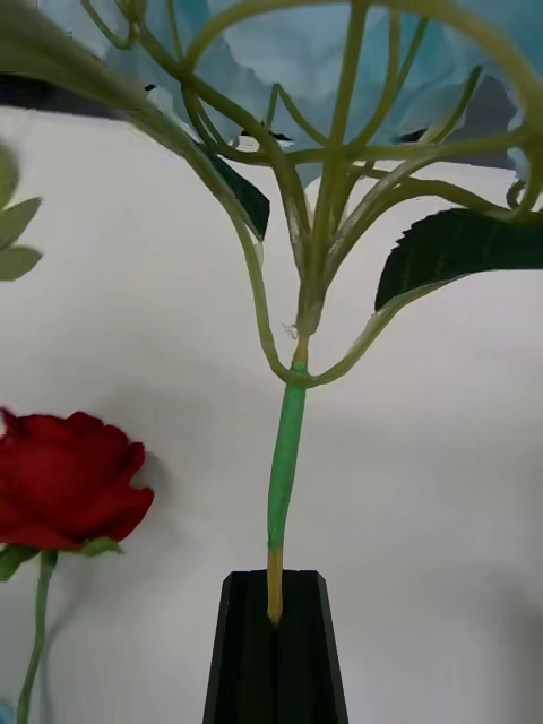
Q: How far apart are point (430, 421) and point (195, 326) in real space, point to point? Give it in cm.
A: Around 15.3 cm.
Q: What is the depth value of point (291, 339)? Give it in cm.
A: 27.2 cm from the camera.
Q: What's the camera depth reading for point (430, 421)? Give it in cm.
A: About 24.7 cm.
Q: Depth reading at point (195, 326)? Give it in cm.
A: It's 28.5 cm away.
